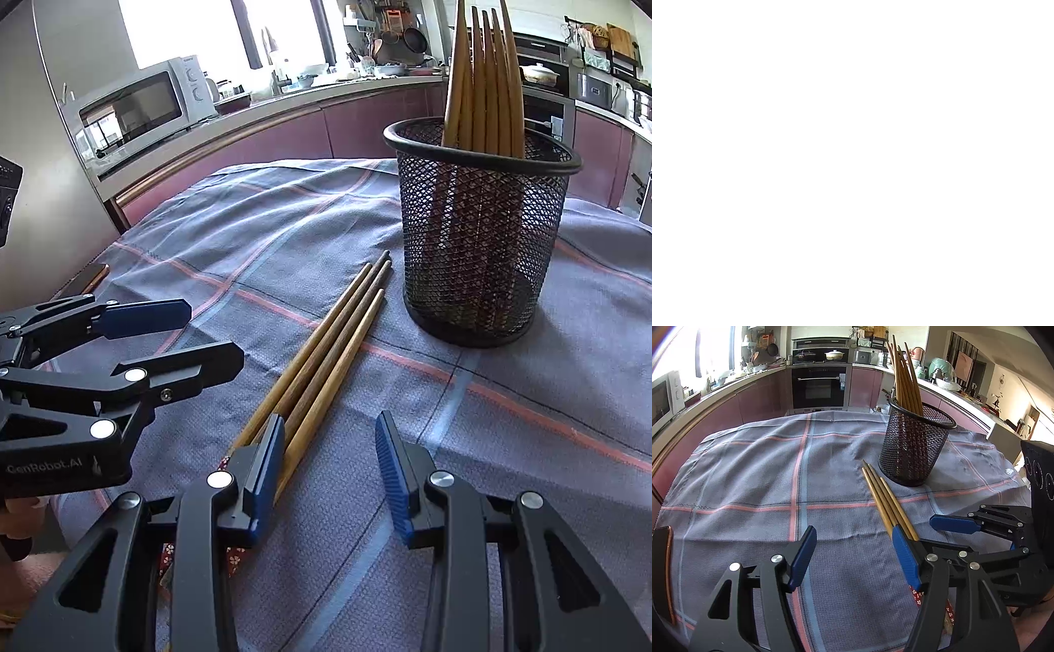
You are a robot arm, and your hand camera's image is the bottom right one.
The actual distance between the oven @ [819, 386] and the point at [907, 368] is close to 2132 mm.
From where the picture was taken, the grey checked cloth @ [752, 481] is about 173 mm away.
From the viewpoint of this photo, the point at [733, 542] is 116 mm away.
